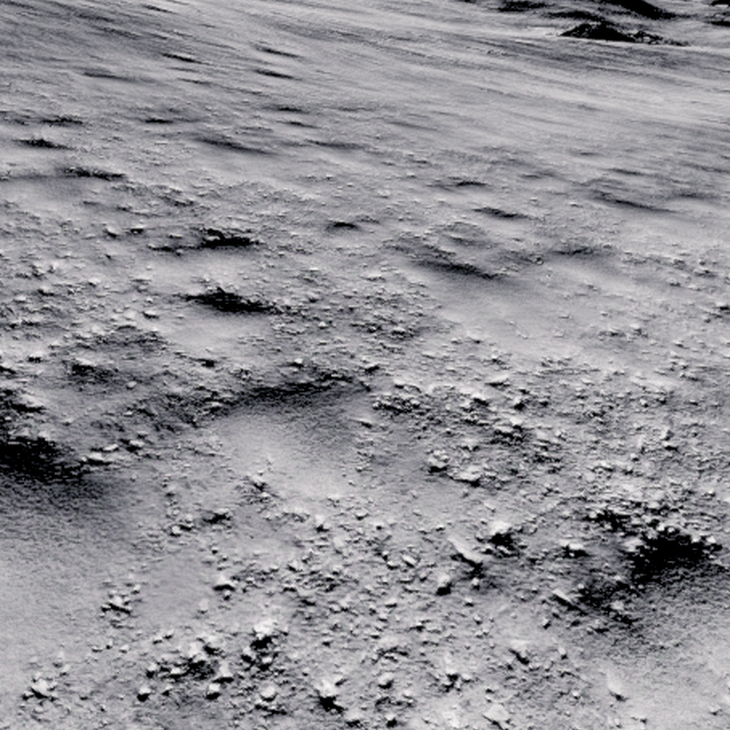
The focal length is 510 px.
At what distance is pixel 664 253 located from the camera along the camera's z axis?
20.9ft

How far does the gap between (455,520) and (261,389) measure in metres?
1.44

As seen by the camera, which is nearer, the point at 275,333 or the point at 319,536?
the point at 319,536

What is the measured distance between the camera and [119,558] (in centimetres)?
235

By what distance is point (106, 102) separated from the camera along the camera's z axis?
777cm

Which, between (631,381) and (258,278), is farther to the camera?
(258,278)

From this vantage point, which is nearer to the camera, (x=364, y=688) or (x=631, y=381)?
(x=364, y=688)

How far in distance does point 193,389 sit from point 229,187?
3515mm

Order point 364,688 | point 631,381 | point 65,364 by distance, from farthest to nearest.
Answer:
point 631,381
point 65,364
point 364,688

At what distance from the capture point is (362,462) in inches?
120

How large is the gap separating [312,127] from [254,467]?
7.36 metres

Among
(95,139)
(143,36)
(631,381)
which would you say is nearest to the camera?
(631,381)

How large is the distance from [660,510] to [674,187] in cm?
780

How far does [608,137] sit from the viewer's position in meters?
11.6

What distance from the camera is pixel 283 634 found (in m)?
2.24

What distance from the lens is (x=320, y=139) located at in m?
8.11

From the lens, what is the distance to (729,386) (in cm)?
424

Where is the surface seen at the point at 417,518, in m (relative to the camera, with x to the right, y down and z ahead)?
(0.27, 0.80, 2.81)

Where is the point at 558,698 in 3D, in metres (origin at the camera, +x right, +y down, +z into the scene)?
(0.78, 1.36, 2.26)

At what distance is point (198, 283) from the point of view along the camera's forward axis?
4.21 metres

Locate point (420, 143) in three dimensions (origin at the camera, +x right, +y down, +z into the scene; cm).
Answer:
(94, -384, 876)

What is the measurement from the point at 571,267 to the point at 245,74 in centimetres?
924

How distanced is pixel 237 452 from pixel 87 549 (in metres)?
0.88
